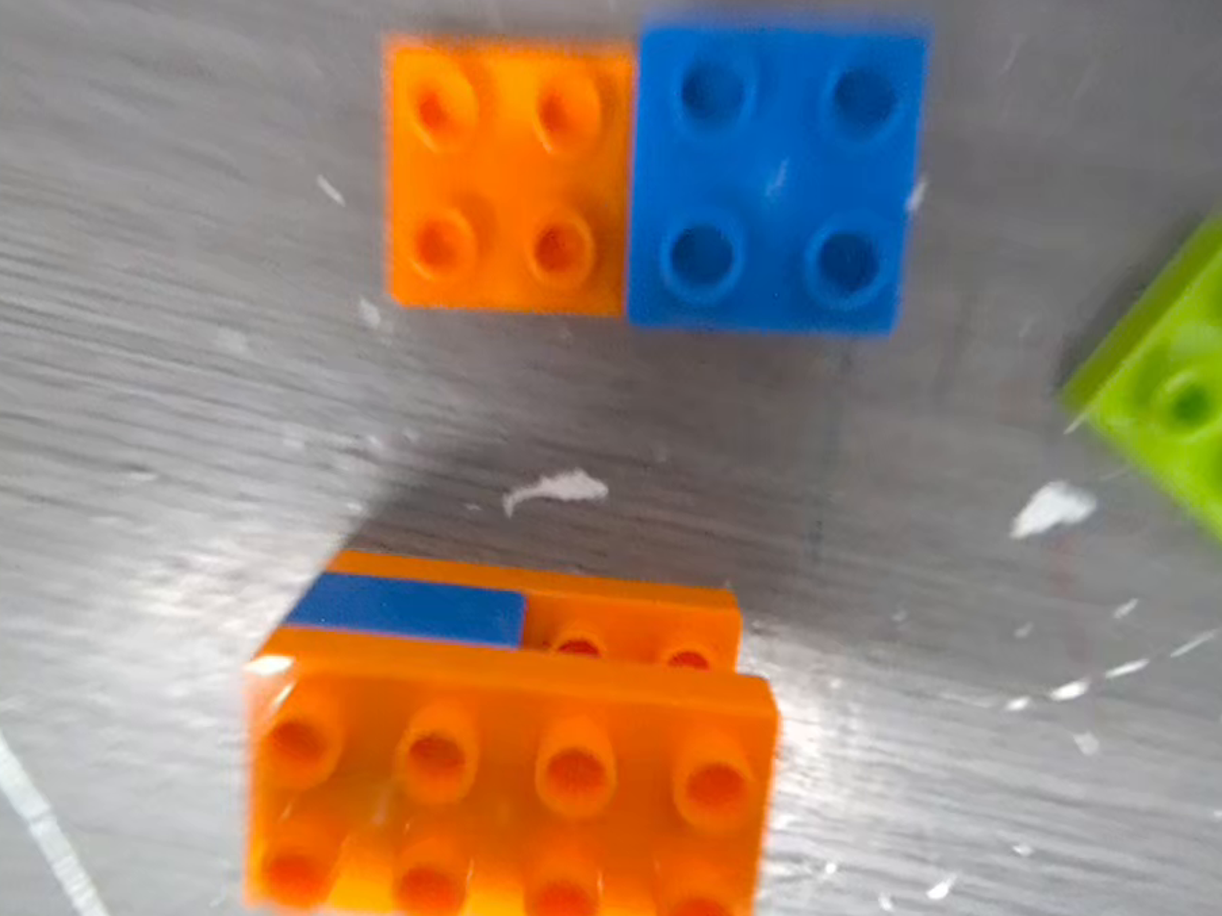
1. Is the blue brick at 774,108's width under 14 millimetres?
no
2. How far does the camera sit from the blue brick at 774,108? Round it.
0.10 metres
